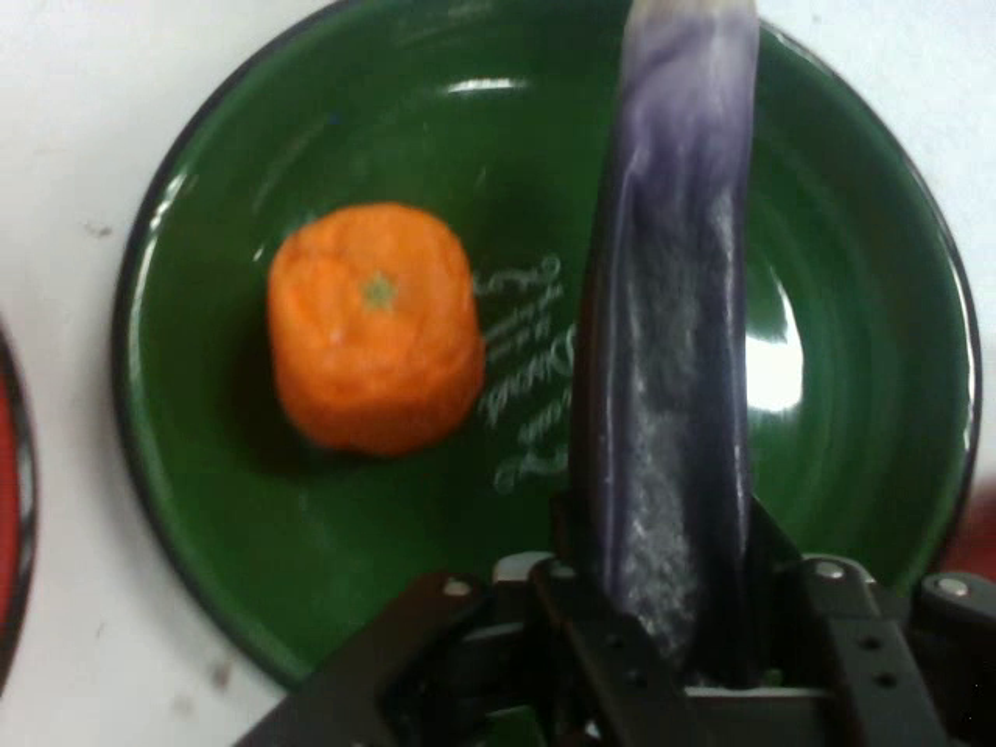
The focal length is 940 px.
If you cropped inward from the left edge of this photo, which would be cut off first, the eggplant or the orange near x=374, y=327? The orange.
If the green plate near x=234, y=514 were knocked straight sideways toward the farther of the photo's left and right edges, which edge would it head for, left or right? Right.
Suppose the orange near x=374, y=327 and the eggplant switched positions. On which side of the eggplant would the orange near x=374, y=327 then be, right or left? Right.
In standard image coordinates, is the x value of the green plate near x=234, y=514 less than half the image width? Yes.
